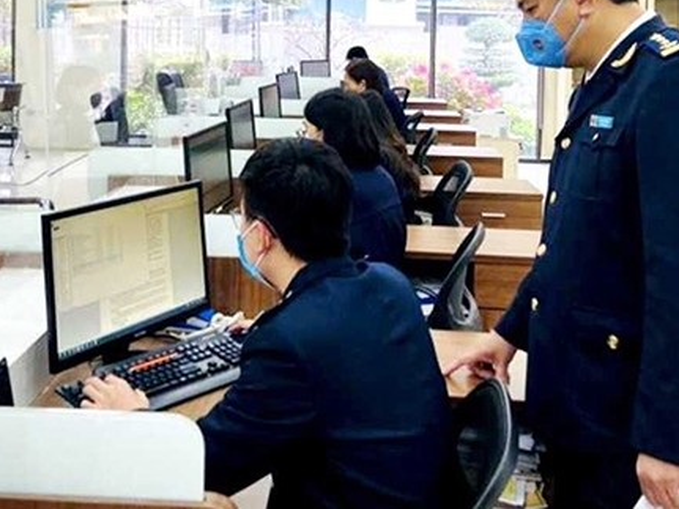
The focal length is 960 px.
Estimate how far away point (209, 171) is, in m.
3.656
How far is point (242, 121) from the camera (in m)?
4.770
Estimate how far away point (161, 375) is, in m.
2.047
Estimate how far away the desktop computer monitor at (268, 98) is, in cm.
670.7
